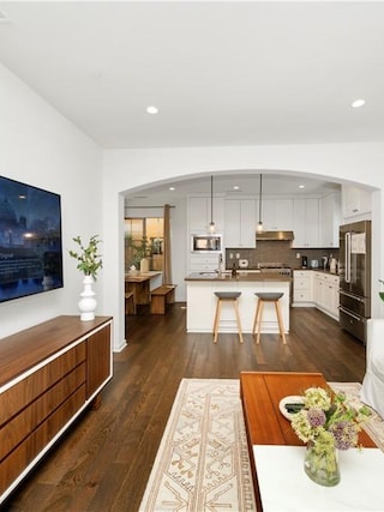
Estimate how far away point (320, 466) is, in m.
1.113
